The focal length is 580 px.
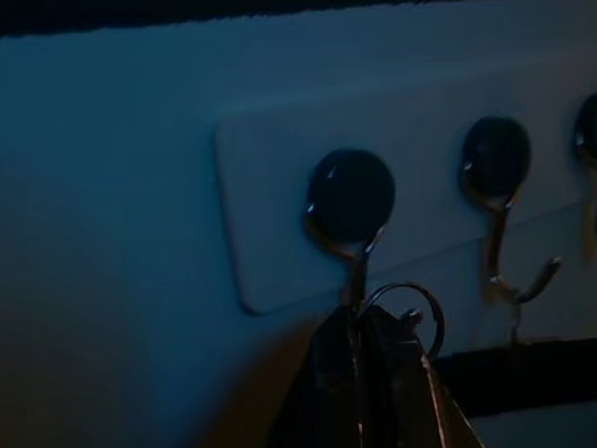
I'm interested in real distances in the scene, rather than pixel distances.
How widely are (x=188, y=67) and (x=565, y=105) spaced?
9.2 centimetres

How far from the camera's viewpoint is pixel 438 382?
0.260 feet

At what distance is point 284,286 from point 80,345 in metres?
0.035

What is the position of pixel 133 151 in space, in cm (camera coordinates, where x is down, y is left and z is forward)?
(-1.2, 2.6, 9.4)

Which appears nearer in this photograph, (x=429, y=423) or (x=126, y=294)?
(x=429, y=423)

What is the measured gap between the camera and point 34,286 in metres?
0.091

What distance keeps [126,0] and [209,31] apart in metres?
0.014

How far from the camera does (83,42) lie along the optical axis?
3.62 inches

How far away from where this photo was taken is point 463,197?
0.384 ft

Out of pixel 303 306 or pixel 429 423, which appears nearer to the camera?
pixel 429 423

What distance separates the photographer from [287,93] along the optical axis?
0.106m

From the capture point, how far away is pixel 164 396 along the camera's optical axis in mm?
102

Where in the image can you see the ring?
(405, 312)

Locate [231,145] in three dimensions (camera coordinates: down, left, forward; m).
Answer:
(-0.013, 0.011, 0.101)

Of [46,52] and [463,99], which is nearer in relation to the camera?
[46,52]

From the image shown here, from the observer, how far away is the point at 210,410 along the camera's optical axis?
0.106 m

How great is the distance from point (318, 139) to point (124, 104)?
3.1 centimetres

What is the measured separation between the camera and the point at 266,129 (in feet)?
0.341
